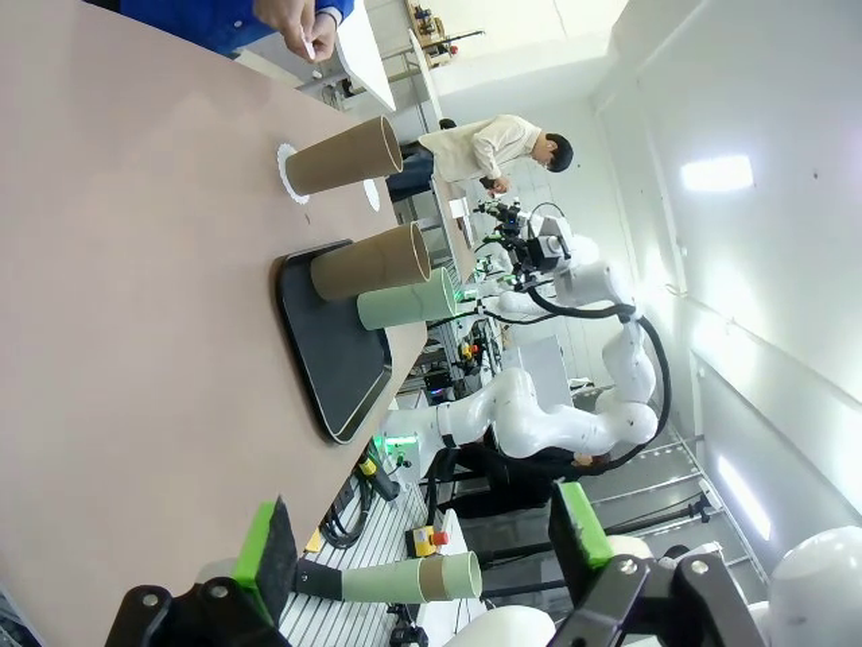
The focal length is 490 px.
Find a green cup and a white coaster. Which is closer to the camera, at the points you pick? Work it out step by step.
Green cup: pixel (423, 302), depth: about 79.3 cm
White coaster: pixel (286, 148), depth: about 67.9 cm
Depths: 67.9 < 79.3
Closer to the camera: white coaster
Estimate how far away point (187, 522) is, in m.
0.339
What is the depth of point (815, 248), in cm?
207.3
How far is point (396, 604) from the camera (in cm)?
97.2
